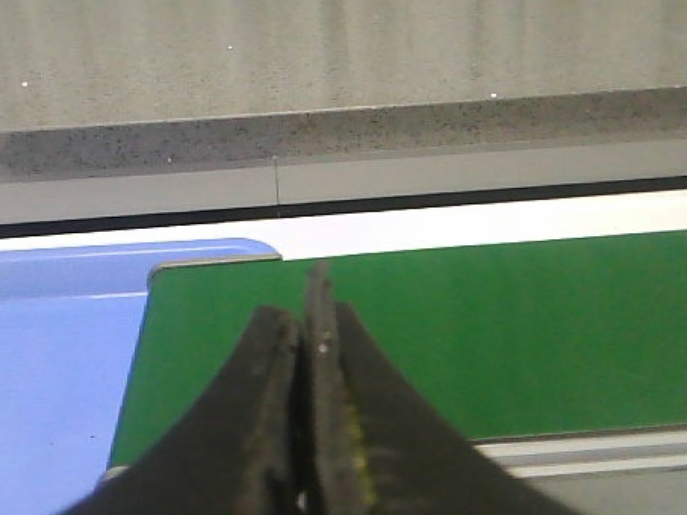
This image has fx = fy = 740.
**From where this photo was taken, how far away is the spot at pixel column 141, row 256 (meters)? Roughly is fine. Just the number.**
0.49

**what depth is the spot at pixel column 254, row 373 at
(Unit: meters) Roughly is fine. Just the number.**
0.09

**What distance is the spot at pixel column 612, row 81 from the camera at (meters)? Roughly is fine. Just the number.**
0.59

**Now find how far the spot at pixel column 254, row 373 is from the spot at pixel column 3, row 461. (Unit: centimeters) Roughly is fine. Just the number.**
35

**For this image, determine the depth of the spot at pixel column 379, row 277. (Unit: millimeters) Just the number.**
395

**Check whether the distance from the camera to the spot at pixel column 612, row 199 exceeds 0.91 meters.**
no

